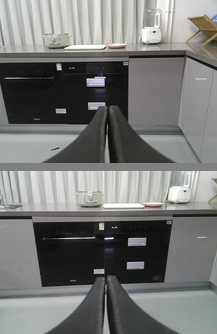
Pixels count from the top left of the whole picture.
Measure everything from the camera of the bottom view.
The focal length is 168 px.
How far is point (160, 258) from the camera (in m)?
1.59
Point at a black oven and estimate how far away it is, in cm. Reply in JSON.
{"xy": [71, 252], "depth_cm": 150.1}
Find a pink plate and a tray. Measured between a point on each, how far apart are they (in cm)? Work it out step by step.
Pink plate: at (153, 204), depth ≈ 157.4 cm
Tray: at (123, 206), depth ≈ 158.9 cm
Offset across the image ≈ 27.3 cm
Depth offset = 158.9 - 157.4 = 1.5 cm
Distance = √(offset across the image² + depth offset²) = √(27.3² + 1.5²) = 27.3 cm
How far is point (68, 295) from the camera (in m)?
1.66
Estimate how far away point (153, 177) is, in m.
1.95
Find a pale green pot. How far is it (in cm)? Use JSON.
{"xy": [90, 198], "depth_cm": 152.5}
